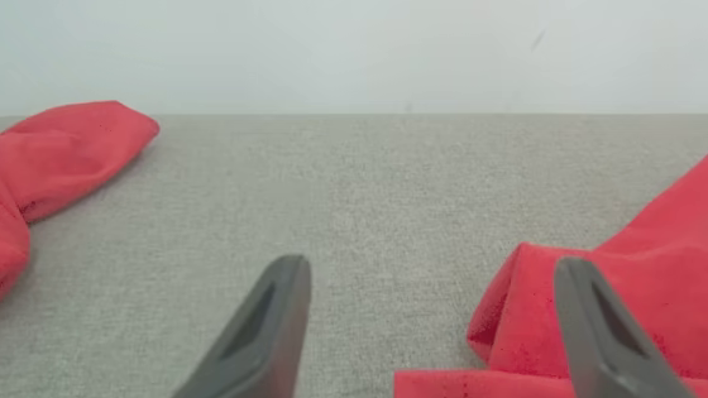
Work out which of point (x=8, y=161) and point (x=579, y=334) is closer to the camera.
That's point (x=579, y=334).
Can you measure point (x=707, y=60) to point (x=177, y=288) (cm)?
Close to 60.9cm.
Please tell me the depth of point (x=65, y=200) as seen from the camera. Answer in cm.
Looks like 30.3cm.
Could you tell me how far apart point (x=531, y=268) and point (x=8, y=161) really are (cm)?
approx 24.4cm
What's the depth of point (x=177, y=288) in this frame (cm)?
Looks like 25.2cm.
